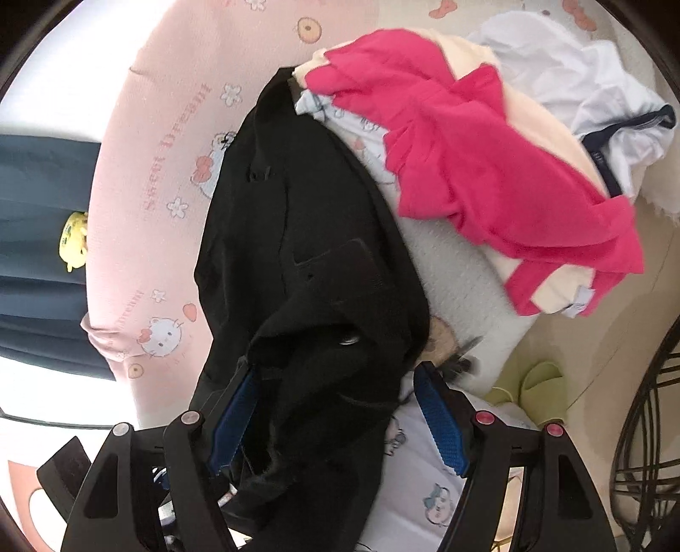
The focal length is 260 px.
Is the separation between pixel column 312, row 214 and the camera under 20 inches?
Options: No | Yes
Yes
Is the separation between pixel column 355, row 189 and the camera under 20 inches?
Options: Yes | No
Yes
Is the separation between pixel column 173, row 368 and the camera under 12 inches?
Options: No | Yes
No
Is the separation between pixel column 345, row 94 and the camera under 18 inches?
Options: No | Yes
Yes
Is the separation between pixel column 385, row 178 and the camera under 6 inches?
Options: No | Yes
No
